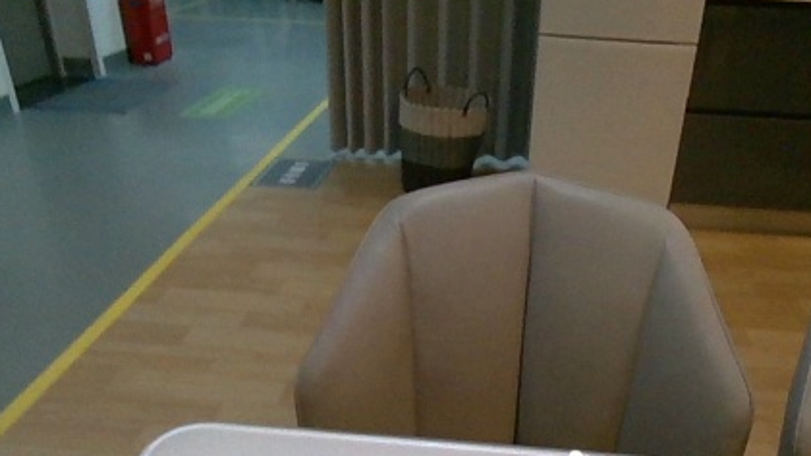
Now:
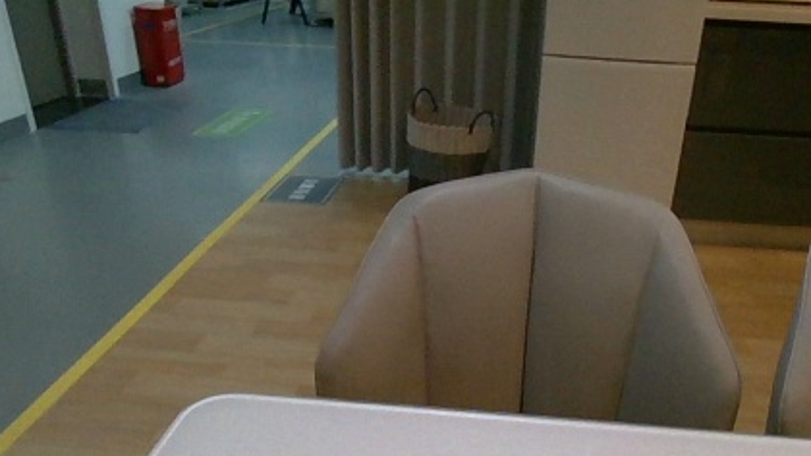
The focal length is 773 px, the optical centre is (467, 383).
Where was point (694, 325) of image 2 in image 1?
[702, 343]
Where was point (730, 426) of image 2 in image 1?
[741, 454]
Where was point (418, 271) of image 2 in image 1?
[405, 283]
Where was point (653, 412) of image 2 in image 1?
[657, 434]
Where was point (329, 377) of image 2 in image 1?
[310, 401]
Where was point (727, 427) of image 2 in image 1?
out of view
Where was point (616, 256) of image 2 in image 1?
[619, 266]
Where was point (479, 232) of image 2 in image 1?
[471, 241]
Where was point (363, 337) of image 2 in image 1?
[347, 356]
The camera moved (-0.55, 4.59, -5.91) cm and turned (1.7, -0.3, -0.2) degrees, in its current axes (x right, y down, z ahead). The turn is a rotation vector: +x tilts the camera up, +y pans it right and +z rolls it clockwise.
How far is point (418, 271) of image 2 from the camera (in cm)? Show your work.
In image 1: (405, 283)
Lens distortion: small
Corrected for the turn = (405, 283) rotated by (-1.7, 0.3, 0.2) degrees = (410, 306)
Parallax in y = 306 - 271 = 35 px
Pixels from centre = 306 - 383 = -77 px
Depth = (focal length * move down - pixels from centre * move ahead) / parallax = (773 * 4.59 - (-77) * (-5.91)) / 35 = (3548.07 - 455.07) / 35 = 3093 / 35 = 88.4 cm
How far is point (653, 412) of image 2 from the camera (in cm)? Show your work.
In image 1: (657, 434)
Lens distortion: small
Corrected for the turn = (657, 434) rotated by (-1.7, 0.3, 0.2) degrees = (662, 458)
Parallax in y = 458 - 412 = 46 px
Pixels from centre = 458 - 383 = 75 px
Depth = (focal length * move down - pixels from centre * move ahead) / parallax = (773 * 4.59 - 75 * (-5.91)) / 46 = (3548.07 - (-443.25)) / 46 = 3991.32 / 46 = 86.8 cm
